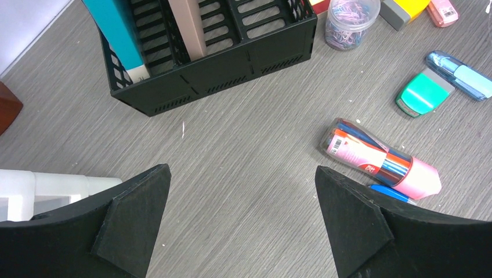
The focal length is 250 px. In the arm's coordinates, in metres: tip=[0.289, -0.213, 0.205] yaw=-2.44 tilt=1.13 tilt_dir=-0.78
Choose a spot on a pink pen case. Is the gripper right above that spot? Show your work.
Pink pen case: pixel (445, 15)
Spot straight below the gripper: (267, 189)
Offset right in the image ≈ 0.239 m
Offset up in the image ≈ 0.221 m
Image right, in the arm's axes = (cos(yaw), sin(yaw)) = (cos(-2.44), sin(-2.44)) = (-0.764, -0.645)
Image up, in the arm's axes = (-sin(yaw), cos(yaw)) = (0.645, -0.764)
Move = offset right × image right + offset up × image up = 0.239 × (-0.764, -0.645) + 0.221 × (0.645, -0.764) = (-0.040, -0.323) m
Goal = tip + move = (0.289, -0.213) + (-0.040, -0.323) = (0.249, -0.536) m
Distance to move = √((-0.040)² + (-0.323)²) = 0.325 m
Lined up (within 0.02 m)? 0.325 ≥ 0.02, so no
